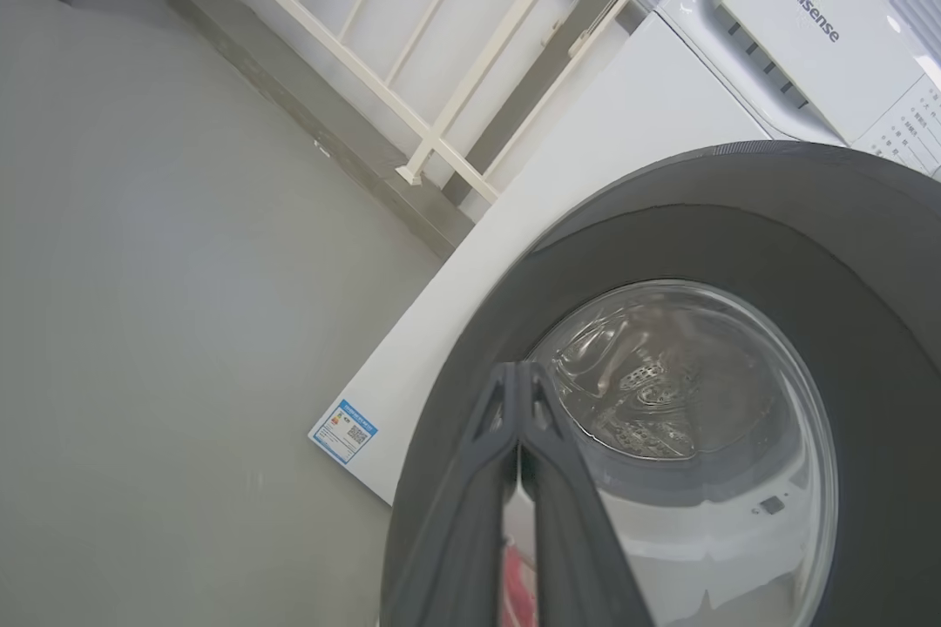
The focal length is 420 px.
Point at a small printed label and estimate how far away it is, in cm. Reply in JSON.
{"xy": [345, 432], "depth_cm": 61.3}
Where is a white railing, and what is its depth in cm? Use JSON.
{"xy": [430, 131], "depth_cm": 124.0}
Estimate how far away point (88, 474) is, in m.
0.46
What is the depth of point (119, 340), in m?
0.57
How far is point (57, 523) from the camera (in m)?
0.42
